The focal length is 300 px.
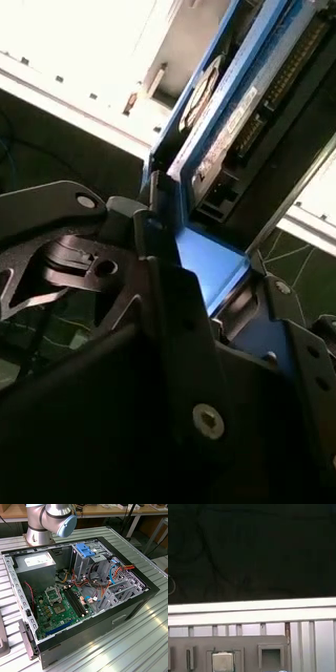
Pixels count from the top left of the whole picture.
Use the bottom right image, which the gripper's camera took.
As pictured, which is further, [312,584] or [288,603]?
[312,584]

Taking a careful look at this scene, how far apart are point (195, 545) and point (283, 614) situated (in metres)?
0.929

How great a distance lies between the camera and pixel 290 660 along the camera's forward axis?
0.485m

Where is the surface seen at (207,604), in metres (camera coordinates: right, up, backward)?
(-0.073, -0.028, -0.498)

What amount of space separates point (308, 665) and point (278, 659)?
0.052m

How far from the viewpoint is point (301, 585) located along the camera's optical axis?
4.353 ft

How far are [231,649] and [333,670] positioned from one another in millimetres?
172

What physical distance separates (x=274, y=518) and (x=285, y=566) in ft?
0.700

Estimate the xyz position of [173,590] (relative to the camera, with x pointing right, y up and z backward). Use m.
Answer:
(-0.339, -0.014, -1.321)

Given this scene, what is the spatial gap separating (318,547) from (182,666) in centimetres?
100.5

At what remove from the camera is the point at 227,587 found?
1322 millimetres

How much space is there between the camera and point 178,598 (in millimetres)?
1316

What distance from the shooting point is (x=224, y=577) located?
1327 mm

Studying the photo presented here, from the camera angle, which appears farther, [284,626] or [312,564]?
[312,564]

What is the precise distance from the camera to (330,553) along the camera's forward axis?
1.344 meters

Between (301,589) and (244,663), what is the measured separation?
2.913 ft

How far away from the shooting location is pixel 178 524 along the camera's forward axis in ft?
4.453

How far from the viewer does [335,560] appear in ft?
4.400

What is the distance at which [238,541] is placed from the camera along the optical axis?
1345mm

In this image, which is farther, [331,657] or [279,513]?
[279,513]

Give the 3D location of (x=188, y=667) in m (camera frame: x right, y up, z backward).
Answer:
(-0.098, -0.123, -0.454)
